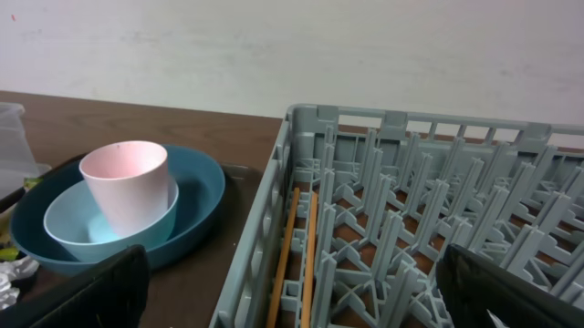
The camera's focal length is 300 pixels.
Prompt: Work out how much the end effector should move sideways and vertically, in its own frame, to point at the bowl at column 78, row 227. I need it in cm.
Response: 21.1 centimetres left, 10.8 centimetres down

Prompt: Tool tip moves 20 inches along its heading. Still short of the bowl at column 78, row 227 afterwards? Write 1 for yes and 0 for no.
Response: 0

